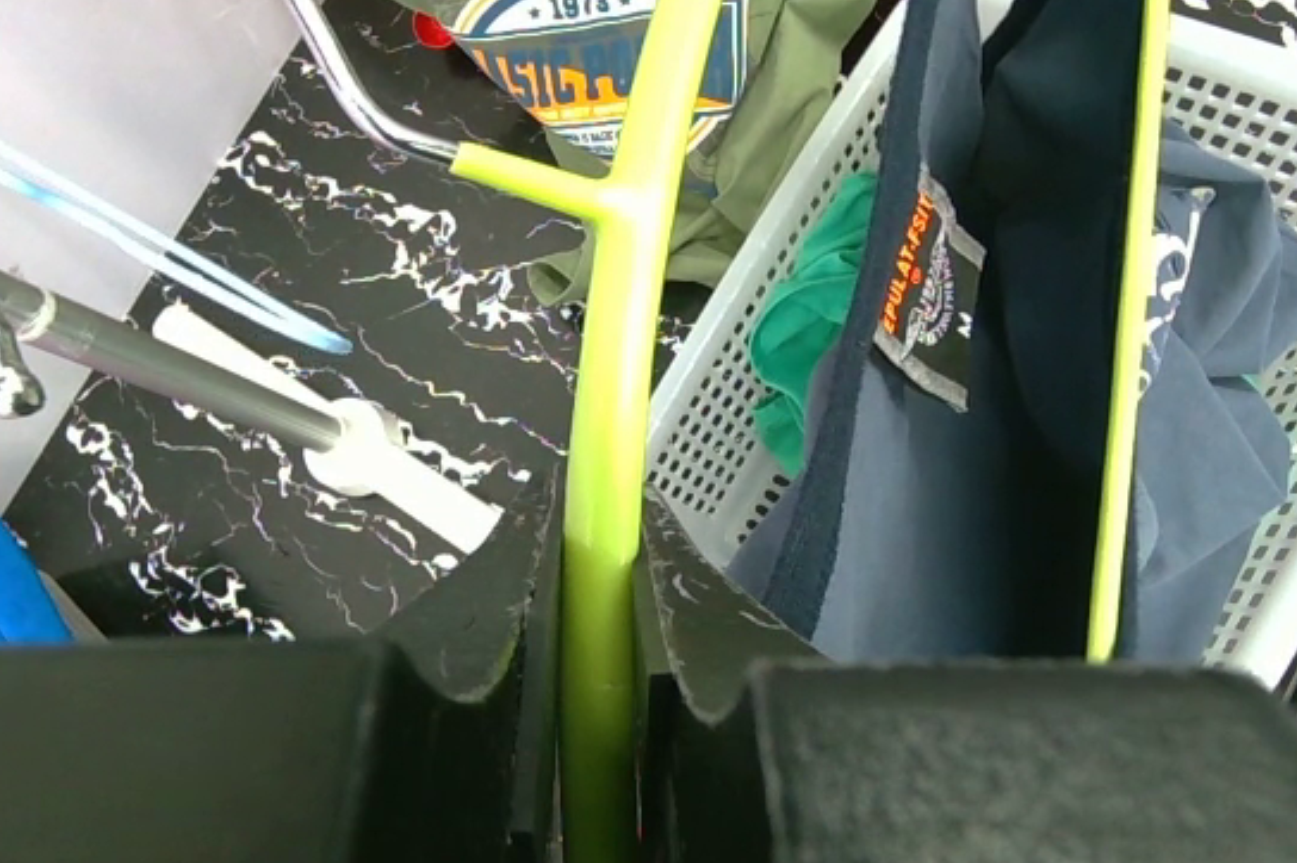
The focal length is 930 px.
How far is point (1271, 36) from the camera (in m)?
0.499
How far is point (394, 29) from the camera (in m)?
0.688
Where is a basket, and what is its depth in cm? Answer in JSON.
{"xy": [1271, 108], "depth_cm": 41.0}
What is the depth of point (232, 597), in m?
0.606
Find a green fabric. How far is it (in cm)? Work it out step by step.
Position in the image: (807, 308)
Endpoints: (763, 445), (839, 189)
Apparent span = sqrt((839 - 763)^2 + (445 - 189)^2) = 267 px
Actual span ≈ 14.0 cm
Distance from the camera = focal length * actual span / apparent span = 930 * 14.0 / 267 = 48.8 cm
